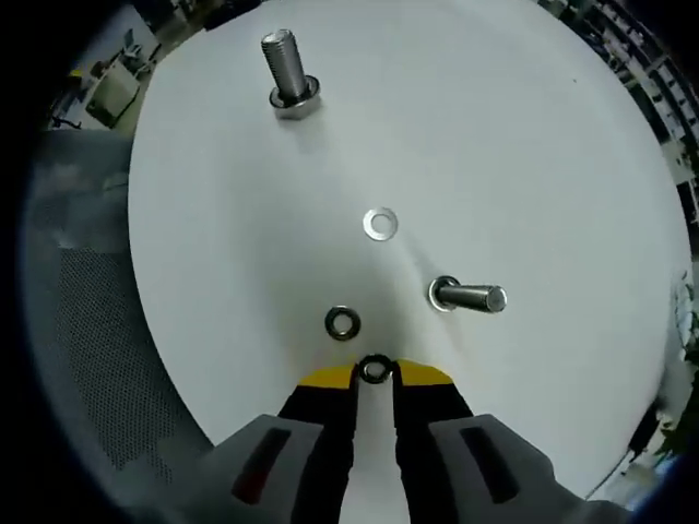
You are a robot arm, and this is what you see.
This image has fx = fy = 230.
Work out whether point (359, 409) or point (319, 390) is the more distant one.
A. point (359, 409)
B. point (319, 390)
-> A
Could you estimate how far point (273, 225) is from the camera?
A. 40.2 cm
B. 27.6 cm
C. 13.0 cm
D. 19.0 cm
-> C
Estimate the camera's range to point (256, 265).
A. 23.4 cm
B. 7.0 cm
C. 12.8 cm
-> C
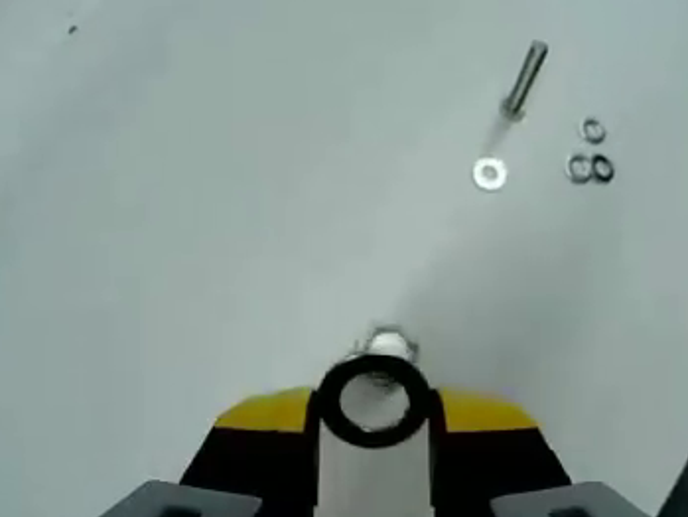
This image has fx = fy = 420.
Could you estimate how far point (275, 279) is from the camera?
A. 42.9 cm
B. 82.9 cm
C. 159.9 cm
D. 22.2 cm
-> D
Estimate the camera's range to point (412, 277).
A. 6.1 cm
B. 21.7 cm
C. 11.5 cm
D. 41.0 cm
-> B
